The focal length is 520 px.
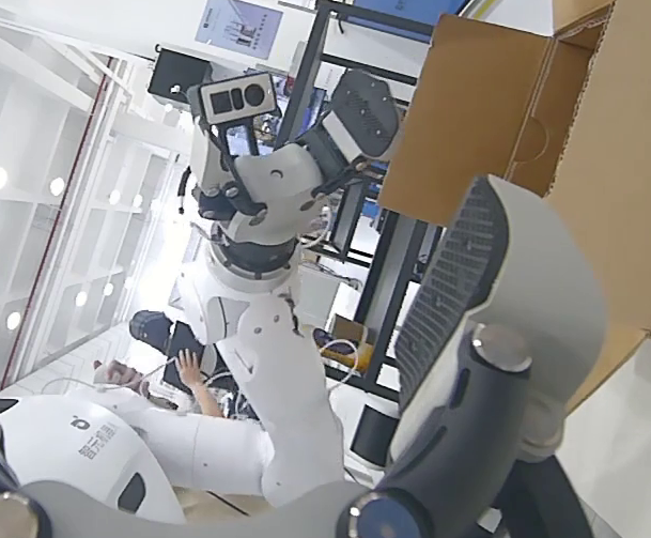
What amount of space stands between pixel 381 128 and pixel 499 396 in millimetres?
262

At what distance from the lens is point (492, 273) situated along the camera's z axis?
8.9 centimetres

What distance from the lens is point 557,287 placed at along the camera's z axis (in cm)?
8.9

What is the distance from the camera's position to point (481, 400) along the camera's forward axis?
0.257 ft

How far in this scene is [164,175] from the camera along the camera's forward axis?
655.2 cm

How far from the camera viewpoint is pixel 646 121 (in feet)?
0.922

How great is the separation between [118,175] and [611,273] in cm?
633.0

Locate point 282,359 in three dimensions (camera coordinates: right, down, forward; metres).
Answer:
(-0.041, 0.085, 0.478)

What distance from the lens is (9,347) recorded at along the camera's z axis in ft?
17.595

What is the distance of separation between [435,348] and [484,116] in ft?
1.875

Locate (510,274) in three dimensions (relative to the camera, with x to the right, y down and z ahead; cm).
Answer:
(2.8, 0.2, 8.9)

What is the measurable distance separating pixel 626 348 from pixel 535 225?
11.13 inches

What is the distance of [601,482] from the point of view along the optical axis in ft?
2.013

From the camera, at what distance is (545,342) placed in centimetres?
8.8

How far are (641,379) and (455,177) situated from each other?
0.849 ft

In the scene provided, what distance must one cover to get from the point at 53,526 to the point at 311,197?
307mm

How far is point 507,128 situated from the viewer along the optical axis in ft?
1.994

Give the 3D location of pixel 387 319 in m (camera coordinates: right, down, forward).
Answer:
(0.128, 0.127, 1.270)
